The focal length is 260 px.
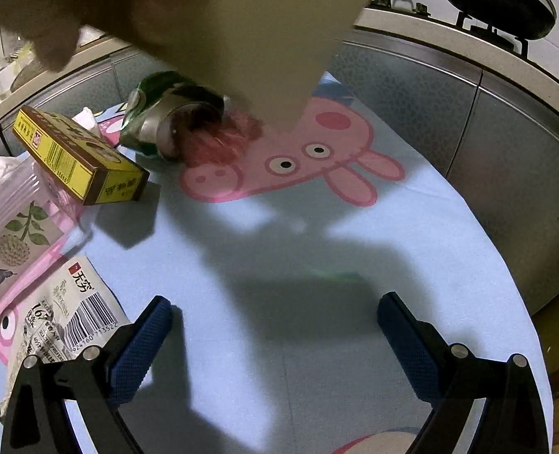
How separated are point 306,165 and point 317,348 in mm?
122

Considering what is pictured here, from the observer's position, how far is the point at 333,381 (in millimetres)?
92

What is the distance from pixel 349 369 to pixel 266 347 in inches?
1.50

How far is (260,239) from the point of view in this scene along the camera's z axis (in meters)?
0.138

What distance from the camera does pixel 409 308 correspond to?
0.359ft

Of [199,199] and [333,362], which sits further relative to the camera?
[199,199]

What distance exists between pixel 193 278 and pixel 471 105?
0.455 m

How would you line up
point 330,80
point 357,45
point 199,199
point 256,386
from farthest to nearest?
point 357,45 → point 330,80 → point 199,199 → point 256,386

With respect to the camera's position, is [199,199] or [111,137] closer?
[199,199]

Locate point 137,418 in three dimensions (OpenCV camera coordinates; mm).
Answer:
(-64, 87, 77)

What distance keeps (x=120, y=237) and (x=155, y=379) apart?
92 millimetres

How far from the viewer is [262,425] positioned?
0.081 m

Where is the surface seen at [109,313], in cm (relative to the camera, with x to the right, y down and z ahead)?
(-8.8, 4.4, 10.5)

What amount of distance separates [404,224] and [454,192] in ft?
0.190

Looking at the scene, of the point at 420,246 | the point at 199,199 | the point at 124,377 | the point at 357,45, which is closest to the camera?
the point at 124,377

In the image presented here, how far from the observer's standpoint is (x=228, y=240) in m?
0.138

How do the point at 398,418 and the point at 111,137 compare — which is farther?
the point at 111,137

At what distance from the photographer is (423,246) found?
13.0 centimetres

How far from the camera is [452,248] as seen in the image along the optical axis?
127 millimetres

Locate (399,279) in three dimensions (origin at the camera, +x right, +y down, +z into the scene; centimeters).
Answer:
(6.2, 2.7, 11.9)

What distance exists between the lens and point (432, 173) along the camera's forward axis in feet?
0.547

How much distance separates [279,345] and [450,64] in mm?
458

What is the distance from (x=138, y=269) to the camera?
0.414ft
